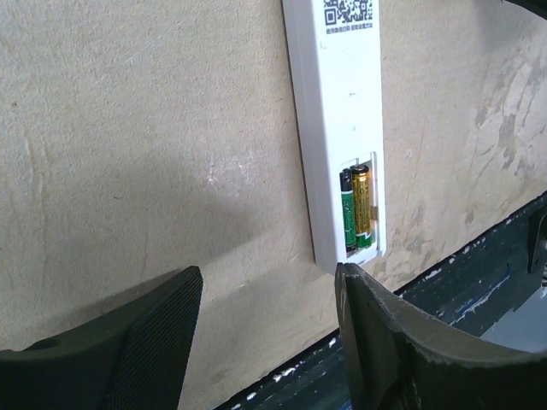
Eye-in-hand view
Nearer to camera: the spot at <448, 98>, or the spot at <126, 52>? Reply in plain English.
From the camera's viewpoint, the closer of the spot at <448, 98> and the spot at <126, 52> is the spot at <126, 52>.

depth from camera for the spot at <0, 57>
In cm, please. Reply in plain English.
The distance between the lens and the spot at <0, 57> is 10.4 centimeters.

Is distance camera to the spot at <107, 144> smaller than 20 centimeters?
Yes

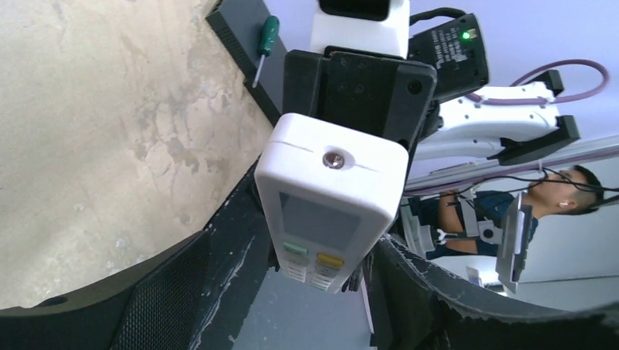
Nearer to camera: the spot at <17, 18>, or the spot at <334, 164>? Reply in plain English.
From the camera's viewpoint, the closer of the spot at <17, 18> and the spot at <334, 164> is the spot at <334, 164>.

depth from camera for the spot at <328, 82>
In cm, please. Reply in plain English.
The distance between the lens and the spot at <328, 82> is 20.2 centimeters.

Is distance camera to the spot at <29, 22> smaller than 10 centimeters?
No

